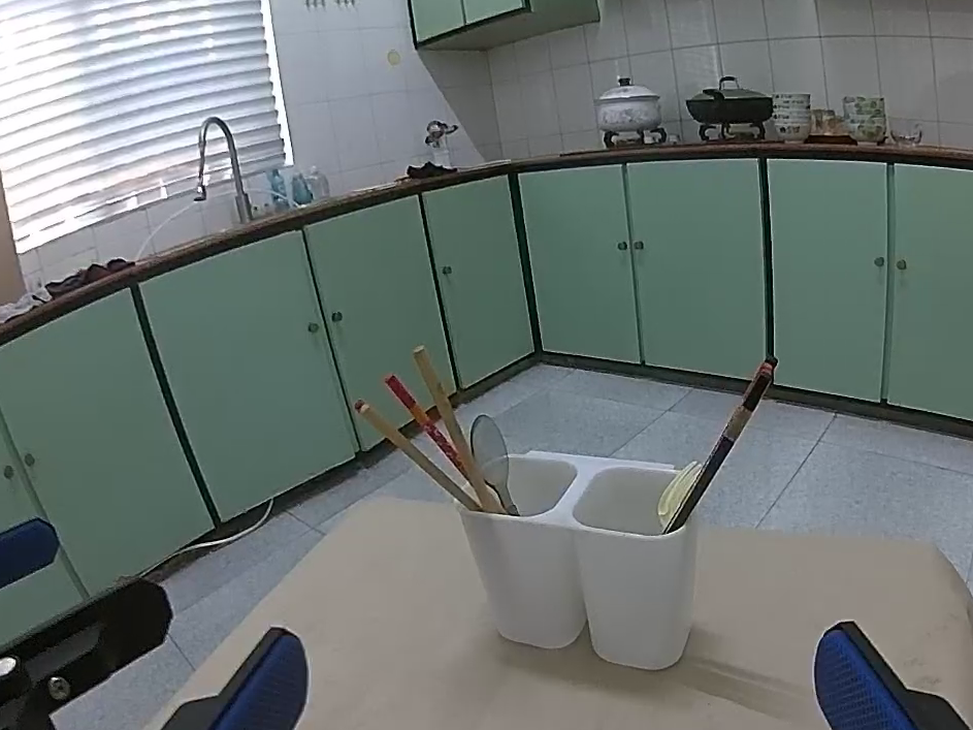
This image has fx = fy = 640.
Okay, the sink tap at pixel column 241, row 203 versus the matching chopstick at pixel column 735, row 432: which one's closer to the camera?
Looks like the matching chopstick.
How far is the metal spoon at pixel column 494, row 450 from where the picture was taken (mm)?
435 millimeters or so.
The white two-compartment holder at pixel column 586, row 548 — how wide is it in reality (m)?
About 0.143 meters.
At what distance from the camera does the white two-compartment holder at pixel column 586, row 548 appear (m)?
I'd estimate 0.368 meters.
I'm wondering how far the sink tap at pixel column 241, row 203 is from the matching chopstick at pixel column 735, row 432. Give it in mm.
Close to 1996 millimeters.
